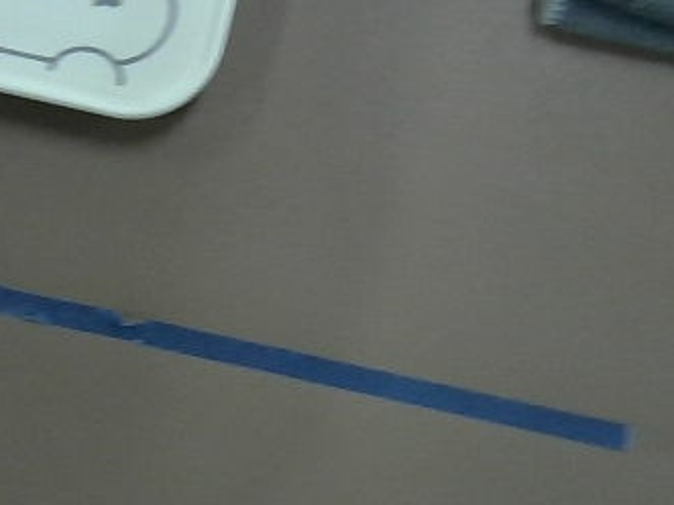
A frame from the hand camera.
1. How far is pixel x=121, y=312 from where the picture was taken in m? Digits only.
0.347
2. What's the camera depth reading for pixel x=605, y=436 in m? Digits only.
0.357
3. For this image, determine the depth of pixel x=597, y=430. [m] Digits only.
0.357
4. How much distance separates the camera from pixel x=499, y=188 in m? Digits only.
0.363
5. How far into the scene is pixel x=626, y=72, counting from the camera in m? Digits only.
0.372
